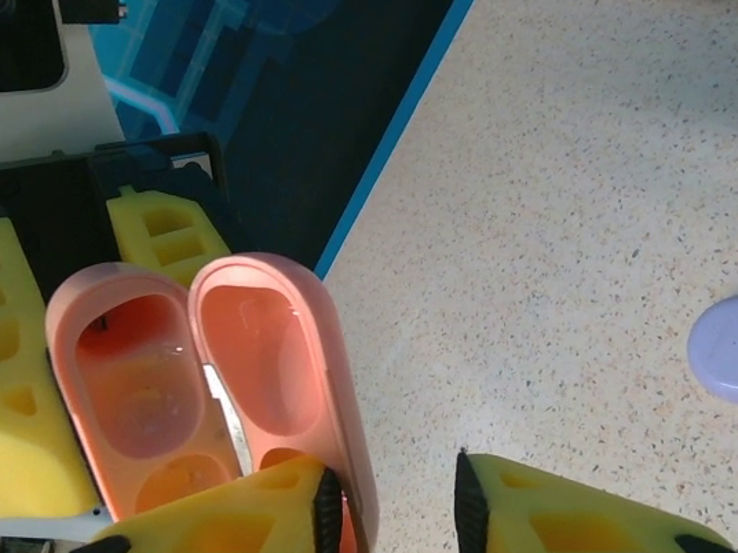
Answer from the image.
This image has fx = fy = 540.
viewer distance to the spot at x=505, y=63	0.505 m
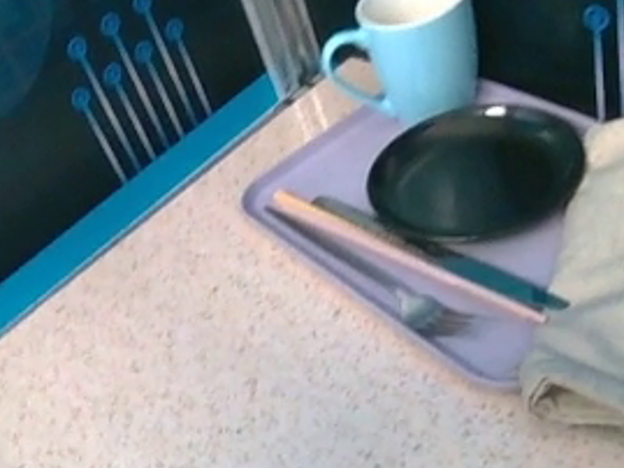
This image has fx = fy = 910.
viewer distance to the spot at x=458, y=265	0.615 m
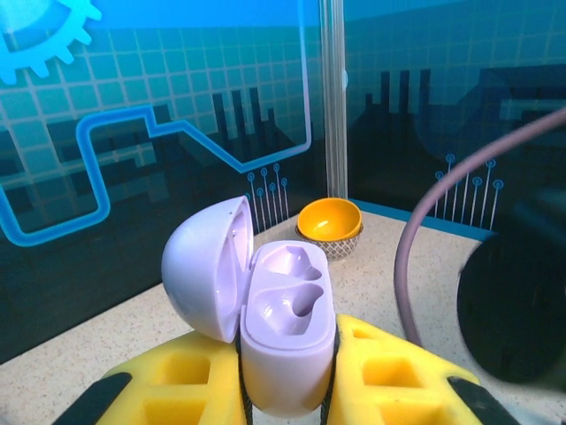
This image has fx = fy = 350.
viewer distance to the spot at x=119, y=130	0.511 m
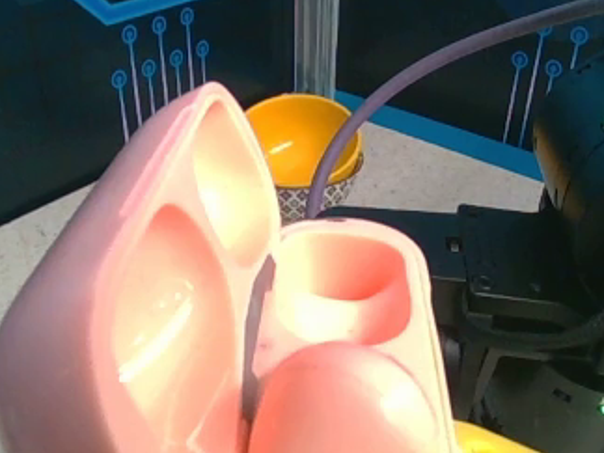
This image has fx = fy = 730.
viewer distance to the spot at x=163, y=28	0.707 m
